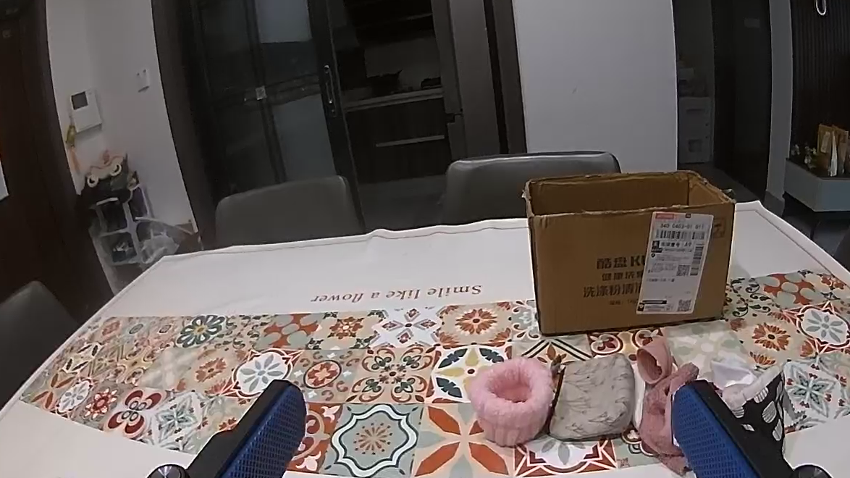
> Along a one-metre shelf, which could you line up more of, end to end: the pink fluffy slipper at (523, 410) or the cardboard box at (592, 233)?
the pink fluffy slipper
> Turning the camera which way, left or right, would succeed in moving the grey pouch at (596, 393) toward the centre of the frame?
right
